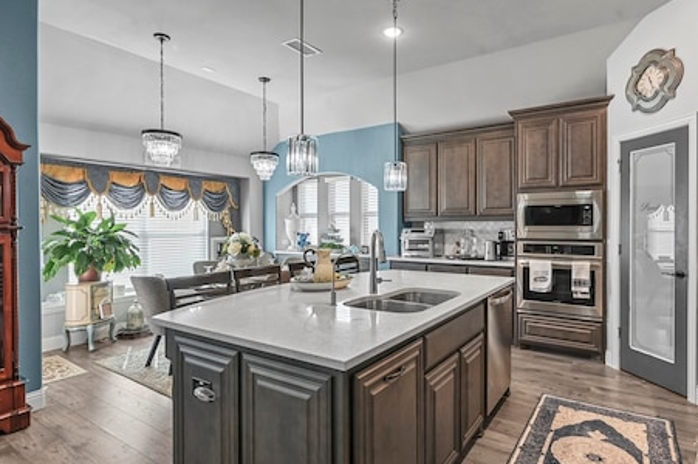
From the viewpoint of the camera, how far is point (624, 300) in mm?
3635

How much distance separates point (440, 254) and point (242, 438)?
14.0ft

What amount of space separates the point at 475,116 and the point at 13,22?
4.40 meters

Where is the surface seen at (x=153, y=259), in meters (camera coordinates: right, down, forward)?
(-2.84, 0.39, 6.29)

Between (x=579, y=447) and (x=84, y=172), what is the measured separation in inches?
225

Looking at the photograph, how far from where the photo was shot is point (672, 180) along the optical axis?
10.4 ft

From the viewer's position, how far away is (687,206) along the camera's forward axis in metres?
3.03

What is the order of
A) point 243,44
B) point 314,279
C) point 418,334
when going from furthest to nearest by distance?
point 243,44 > point 314,279 > point 418,334

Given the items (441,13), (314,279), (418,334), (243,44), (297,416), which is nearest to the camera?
(297,416)

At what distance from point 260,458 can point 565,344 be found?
351 centimetres

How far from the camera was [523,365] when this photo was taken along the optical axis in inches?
153

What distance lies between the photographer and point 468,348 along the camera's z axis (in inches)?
91.7

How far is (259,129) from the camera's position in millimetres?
6554

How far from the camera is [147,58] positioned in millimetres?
4553

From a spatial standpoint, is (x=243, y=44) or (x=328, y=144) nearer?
(x=243, y=44)

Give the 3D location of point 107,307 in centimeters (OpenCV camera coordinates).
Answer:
(-281, 88, 506)

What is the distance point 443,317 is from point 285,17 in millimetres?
2983

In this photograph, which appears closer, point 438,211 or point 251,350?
point 251,350

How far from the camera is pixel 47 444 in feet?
9.04

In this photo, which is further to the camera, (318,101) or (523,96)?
(318,101)

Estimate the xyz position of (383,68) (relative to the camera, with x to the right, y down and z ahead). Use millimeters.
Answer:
(432, -1993, 5007)

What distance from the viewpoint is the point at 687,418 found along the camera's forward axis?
2.75 m

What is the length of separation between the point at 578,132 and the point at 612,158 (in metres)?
0.42
